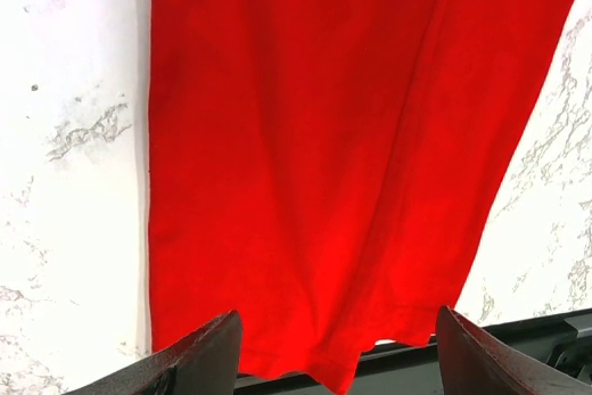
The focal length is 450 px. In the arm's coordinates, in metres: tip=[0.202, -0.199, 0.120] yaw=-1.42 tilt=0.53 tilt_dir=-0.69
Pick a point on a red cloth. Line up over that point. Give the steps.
Red cloth: at (336, 129)
Where the gripper would land: (256, 205)
Error right in the image ≈ 0.044 m
Error up in the image ≈ 0.036 m
Image right, in the arm's axes = (cos(yaw), sin(yaw)) = (cos(-1.42), sin(-1.42)) = (0.150, -0.989)
Image up, in the arm's axes = (-sin(yaw), cos(yaw)) = (0.989, 0.150)
Move = error right × image right + error up × image up = 0.044 × (0.150, -0.989) + 0.036 × (0.989, 0.150) = (0.042, -0.038) m
Target = tip + move = (0.202, -0.199) + (0.042, -0.038) = (0.244, -0.237) m
Distance to move = √(0.042² + (-0.038)²) = 0.057 m
Lined up before the move (within 0.02 m)? 0.057 ≥ 0.02, so no
